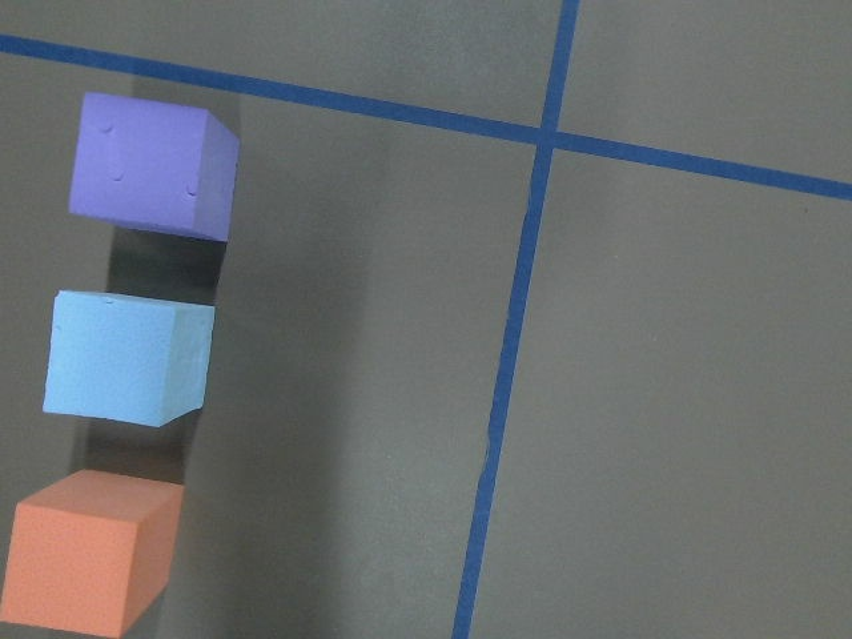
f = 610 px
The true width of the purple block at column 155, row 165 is 8.1 centimeters.
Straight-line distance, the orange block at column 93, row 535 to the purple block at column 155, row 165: 18.6 centimeters.
